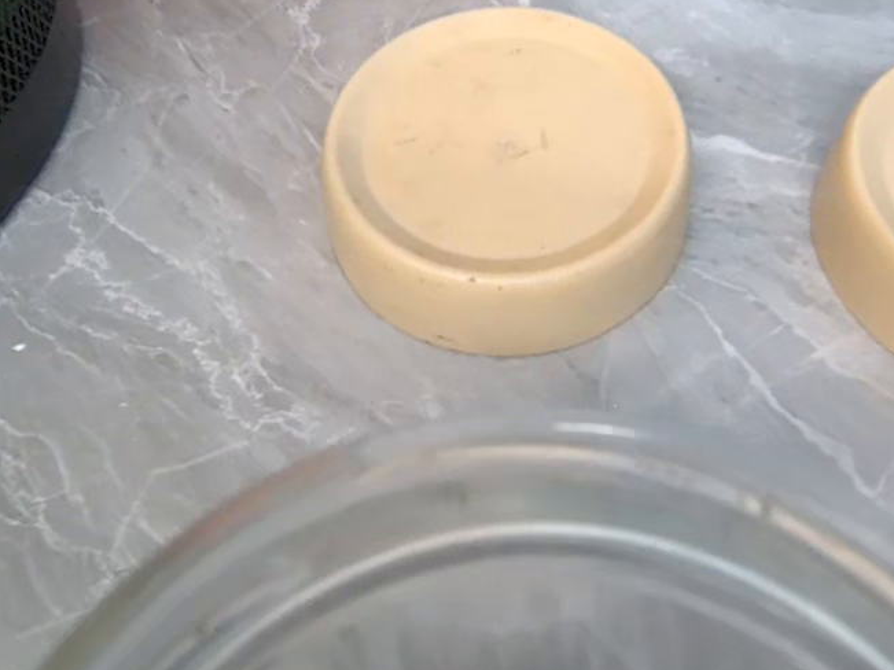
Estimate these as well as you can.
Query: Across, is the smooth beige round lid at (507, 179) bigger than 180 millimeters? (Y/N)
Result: N
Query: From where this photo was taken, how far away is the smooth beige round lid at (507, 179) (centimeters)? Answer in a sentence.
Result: Measured from the camera, the smooth beige round lid at (507, 179) is 20.0 centimeters away.
